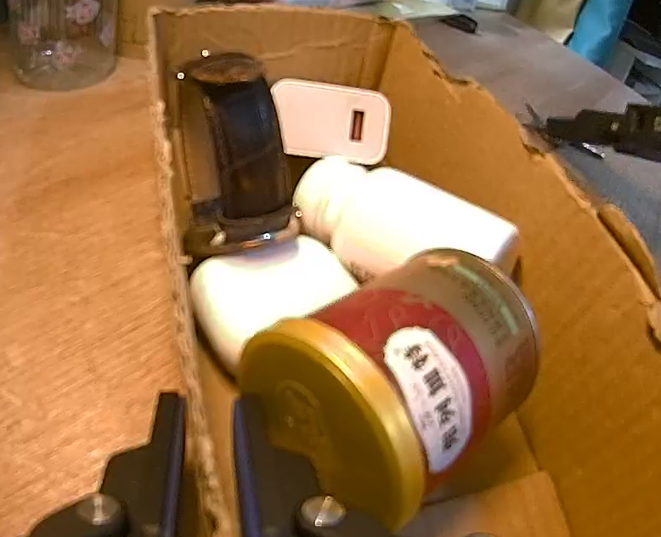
Prompt: Report the depth value at the spot at (516, 255).
Response: 17.4 centimetres

Prompt: Where in the image can you see a white bottle?
Response: (410, 217)

Prompt: Give a pixel on a cardboard box, and its distance along the optical axis in cm.
Response: (631, 378), 13.1 centimetres

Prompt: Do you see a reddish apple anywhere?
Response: no

Prompt: What distance separates the gold lid from the camera?
Response: 9.8 centimetres

Prompt: At which pixel can you see a white case, and how far away, in cm?
Response: (266, 297), 15.1 centimetres

